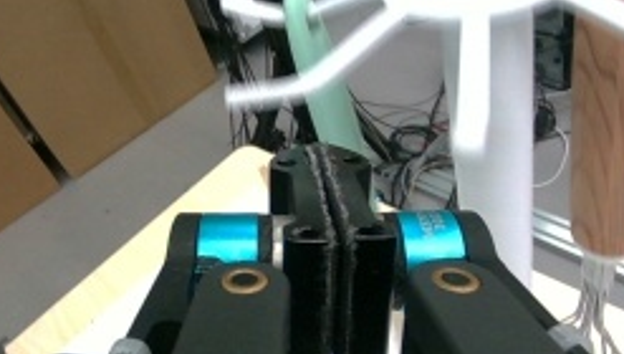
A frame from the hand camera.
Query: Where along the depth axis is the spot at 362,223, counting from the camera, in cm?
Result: around 8.4cm
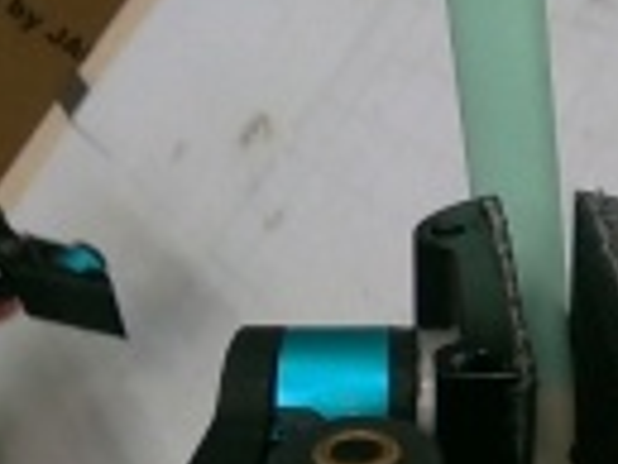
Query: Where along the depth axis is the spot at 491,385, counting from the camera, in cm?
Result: around 7.5cm
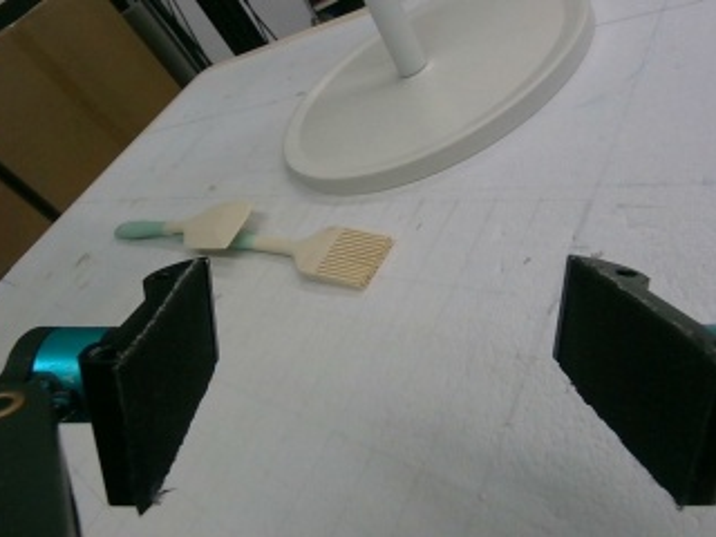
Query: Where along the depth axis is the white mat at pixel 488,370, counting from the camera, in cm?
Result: around 16.3cm
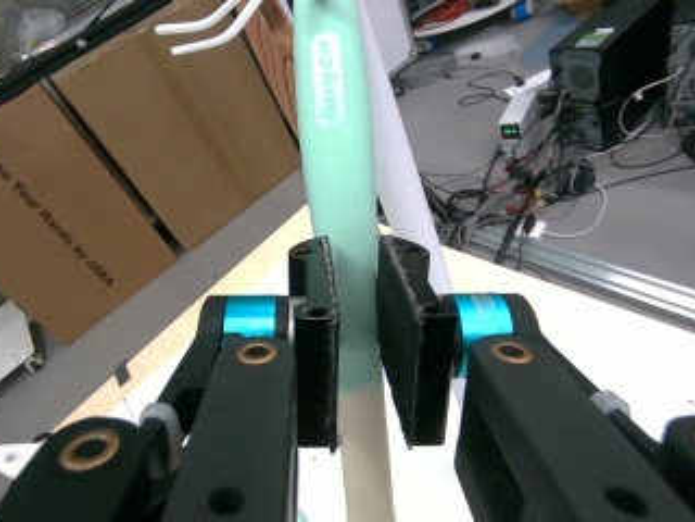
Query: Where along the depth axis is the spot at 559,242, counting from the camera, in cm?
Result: around 143.9cm
